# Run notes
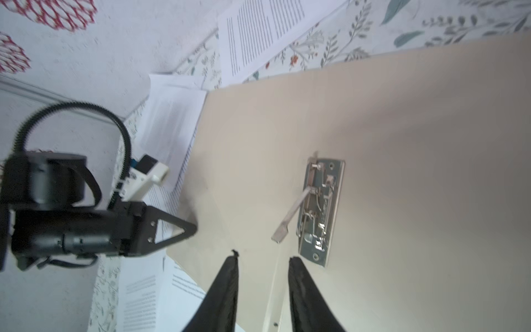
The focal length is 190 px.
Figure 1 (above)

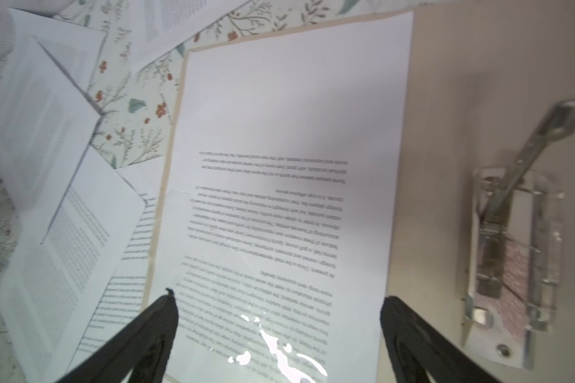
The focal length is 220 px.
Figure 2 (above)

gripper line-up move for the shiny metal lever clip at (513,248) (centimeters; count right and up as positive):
(13.1, 0.5)
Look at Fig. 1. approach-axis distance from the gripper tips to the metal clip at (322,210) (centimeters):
9.0
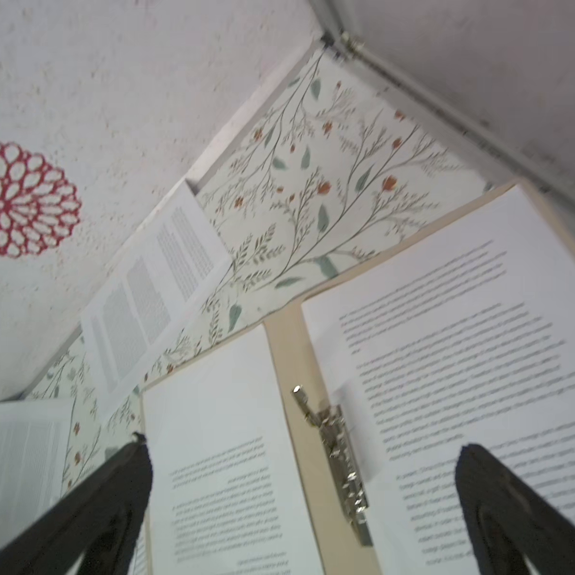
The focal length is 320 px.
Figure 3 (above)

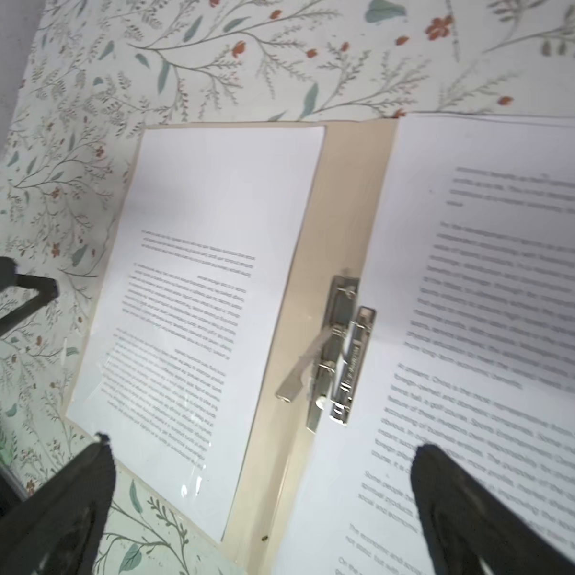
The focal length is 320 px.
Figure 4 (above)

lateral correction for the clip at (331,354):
right
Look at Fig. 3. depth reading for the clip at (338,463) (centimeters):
27.5
